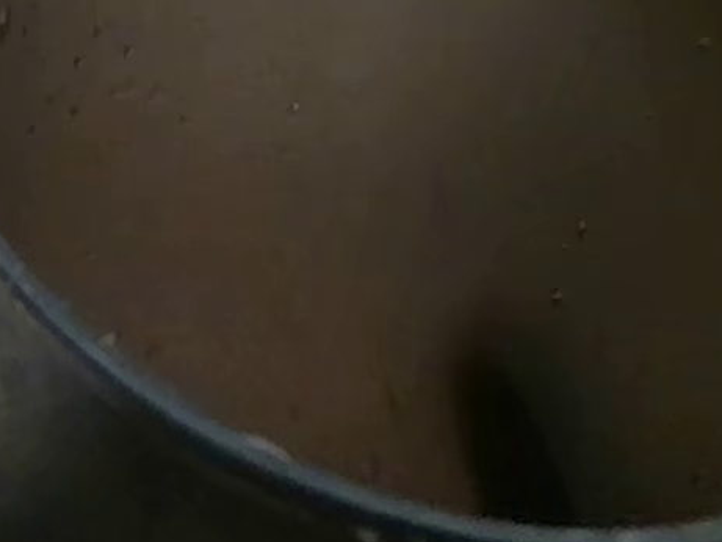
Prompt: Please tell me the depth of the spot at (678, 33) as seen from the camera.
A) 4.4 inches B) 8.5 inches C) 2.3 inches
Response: A

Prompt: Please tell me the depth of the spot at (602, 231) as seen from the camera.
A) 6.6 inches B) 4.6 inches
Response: B

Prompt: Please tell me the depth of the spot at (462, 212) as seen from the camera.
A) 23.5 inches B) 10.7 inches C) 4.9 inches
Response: C

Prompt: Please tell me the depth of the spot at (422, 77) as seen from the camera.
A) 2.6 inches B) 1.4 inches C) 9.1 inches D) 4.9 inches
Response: D

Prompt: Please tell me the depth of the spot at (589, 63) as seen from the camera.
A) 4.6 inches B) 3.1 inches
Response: A

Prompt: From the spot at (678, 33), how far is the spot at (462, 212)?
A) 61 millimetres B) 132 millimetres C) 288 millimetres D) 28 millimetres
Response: D

